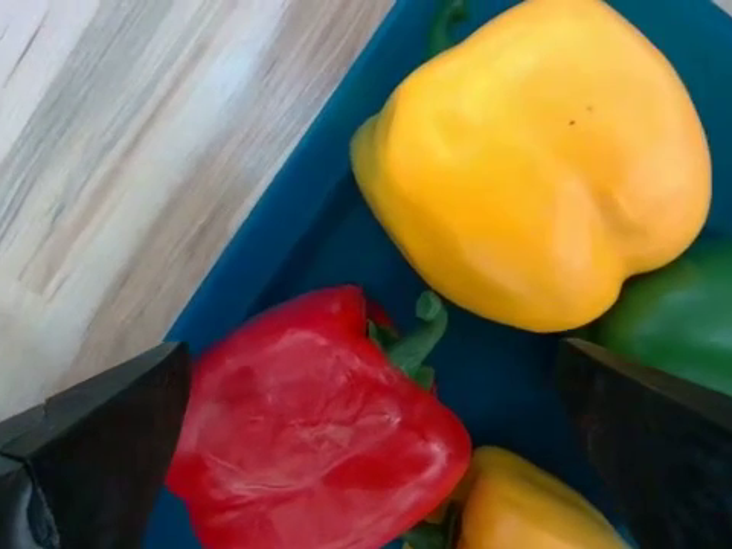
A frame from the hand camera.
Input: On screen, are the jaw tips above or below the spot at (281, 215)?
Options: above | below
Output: below
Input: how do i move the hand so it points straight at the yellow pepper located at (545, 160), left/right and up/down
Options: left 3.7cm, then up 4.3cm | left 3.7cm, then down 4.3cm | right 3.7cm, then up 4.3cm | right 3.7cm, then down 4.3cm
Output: right 3.7cm, then up 4.3cm
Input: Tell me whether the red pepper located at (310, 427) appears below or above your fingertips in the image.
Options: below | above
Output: below
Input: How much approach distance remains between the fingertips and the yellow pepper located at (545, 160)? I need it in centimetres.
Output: 1.3cm
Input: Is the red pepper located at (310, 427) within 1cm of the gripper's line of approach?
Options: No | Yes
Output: No
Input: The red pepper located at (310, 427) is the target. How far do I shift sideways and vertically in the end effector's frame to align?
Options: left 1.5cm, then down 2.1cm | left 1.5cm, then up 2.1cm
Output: left 1.5cm, then down 2.1cm
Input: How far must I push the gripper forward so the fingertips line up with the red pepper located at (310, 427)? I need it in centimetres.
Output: 0.6cm
